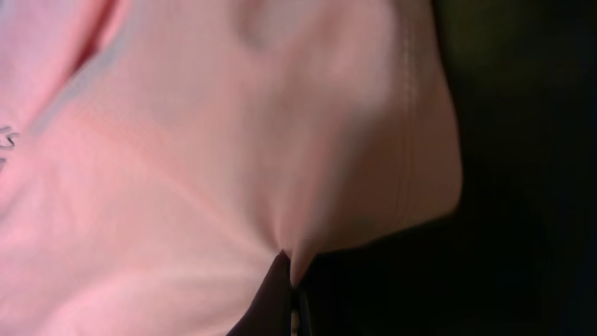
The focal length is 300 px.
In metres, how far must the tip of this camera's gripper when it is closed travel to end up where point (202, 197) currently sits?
0.056

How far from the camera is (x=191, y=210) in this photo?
13.2 cm

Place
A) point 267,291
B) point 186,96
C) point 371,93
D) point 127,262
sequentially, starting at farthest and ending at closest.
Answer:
point 127,262, point 186,96, point 371,93, point 267,291

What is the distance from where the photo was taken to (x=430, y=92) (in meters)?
0.089

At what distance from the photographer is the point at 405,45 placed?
9.0cm

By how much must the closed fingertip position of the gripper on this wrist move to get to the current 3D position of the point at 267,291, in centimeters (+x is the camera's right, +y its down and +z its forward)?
(-0.6, -0.6, -2.6)

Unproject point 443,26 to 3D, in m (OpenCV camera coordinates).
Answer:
(0.041, -0.039, 0.084)

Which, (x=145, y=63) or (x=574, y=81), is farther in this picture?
(x=145, y=63)

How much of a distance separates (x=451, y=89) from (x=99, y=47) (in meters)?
0.167

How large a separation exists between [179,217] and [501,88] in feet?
0.418

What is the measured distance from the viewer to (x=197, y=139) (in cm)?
12.9

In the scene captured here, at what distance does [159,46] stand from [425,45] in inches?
4.46

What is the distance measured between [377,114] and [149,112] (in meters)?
0.106

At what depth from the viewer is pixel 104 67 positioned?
0.154 meters

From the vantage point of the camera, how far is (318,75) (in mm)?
104

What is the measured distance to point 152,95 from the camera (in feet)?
0.461

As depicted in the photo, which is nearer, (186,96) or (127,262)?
(186,96)

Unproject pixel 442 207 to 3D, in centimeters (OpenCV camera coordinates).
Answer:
(4.3, 1.2, 8.8)

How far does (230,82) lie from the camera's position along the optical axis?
12.1 cm

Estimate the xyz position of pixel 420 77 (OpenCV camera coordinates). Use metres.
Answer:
(0.037, -0.026, 0.090)

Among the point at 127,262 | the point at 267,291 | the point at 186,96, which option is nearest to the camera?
the point at 267,291

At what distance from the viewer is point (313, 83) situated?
10.5 cm

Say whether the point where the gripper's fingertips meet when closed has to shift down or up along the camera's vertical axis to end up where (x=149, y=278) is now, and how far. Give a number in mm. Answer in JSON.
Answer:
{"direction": "down", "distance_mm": 19}

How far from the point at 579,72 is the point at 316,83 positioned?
68mm

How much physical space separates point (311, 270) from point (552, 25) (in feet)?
0.274

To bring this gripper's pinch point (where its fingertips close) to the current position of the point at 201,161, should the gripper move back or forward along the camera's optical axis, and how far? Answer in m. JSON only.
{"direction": "forward", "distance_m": 0.033}
